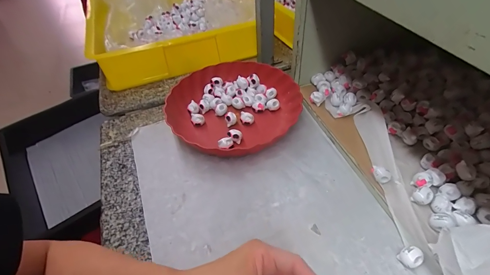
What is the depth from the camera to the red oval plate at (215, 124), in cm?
50.7
